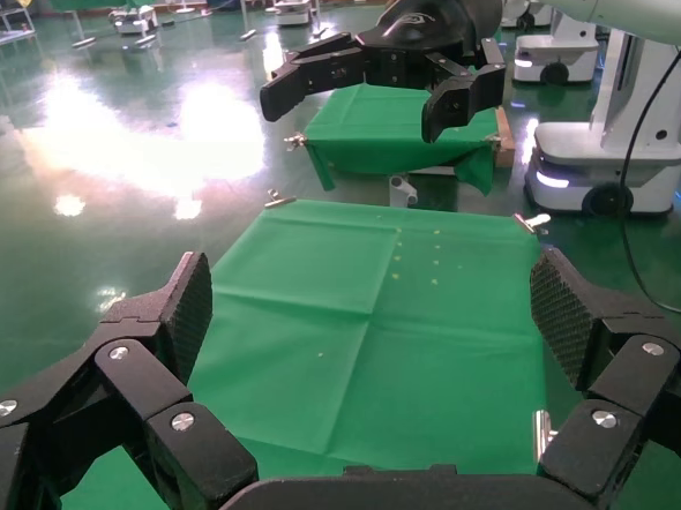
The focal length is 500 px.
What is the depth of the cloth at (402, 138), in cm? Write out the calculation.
Physical size ≈ 49.2 cm
Edges: (306, 136), (486, 141)
Size in the image = √((486 − 306)² + (141 − 136)²) = 180 px
Distance from the camera = focal length × physical size ÷ size in the image = 500 × 49.2 ÷ 180 = 136.7 cm
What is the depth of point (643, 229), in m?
1.899
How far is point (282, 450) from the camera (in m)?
0.596
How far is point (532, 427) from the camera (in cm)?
61.9
